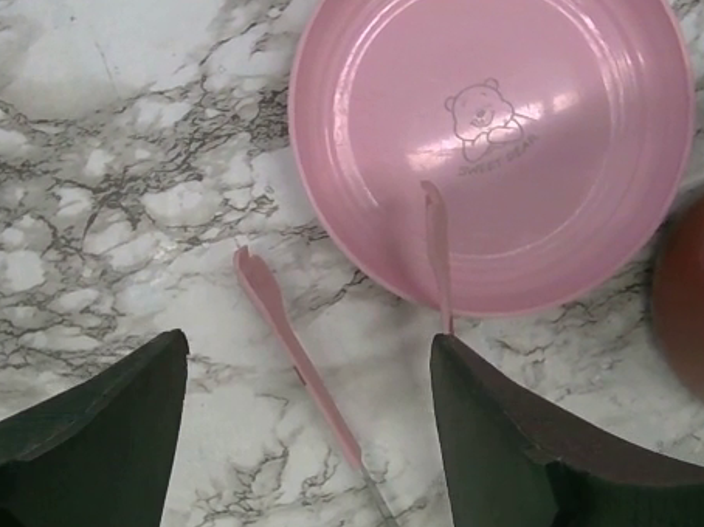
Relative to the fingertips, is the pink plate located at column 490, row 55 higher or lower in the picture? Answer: higher
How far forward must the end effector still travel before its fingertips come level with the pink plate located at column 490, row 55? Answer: 206 millimeters
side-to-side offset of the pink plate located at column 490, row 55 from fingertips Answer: 87 millimeters to the right
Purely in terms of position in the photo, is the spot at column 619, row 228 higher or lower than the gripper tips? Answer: higher
